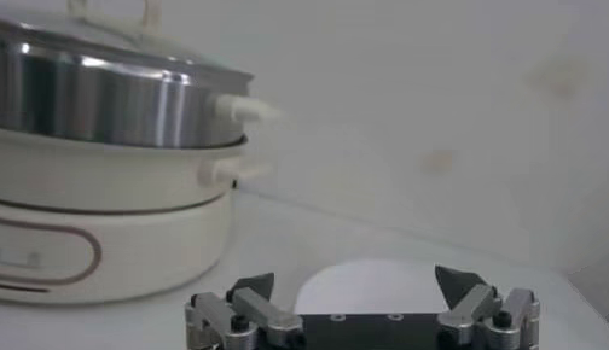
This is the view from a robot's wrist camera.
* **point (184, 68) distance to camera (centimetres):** 34.0
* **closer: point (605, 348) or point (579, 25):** point (605, 348)
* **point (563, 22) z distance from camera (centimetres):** 57.9
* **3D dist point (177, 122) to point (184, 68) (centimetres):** 4.5
